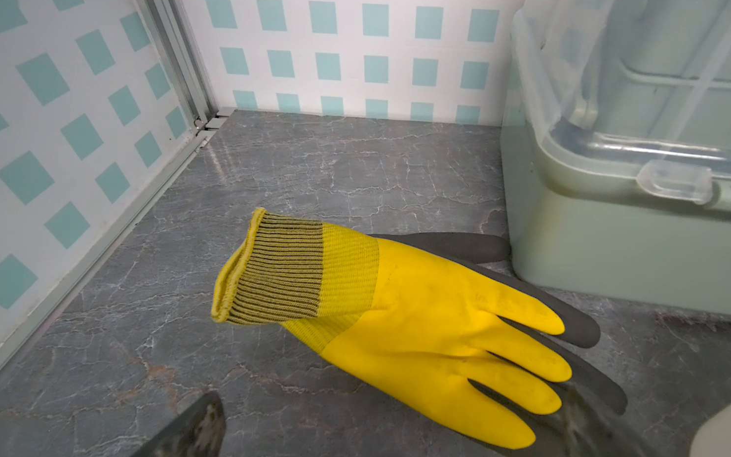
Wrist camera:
camera to the surface at (397, 403) distance pls
I'd say 18.3 cm.
Work out how far the surface at (119, 76) is from the camera's viewpoint.
Estimated at 37.1 cm.
The surface at (314, 434) vs the surface at (326, 105): is the first one farther from the camera?
no
How distant is the surface at (213, 374) from the surface at (397, 403)?
Around 11.0 cm.
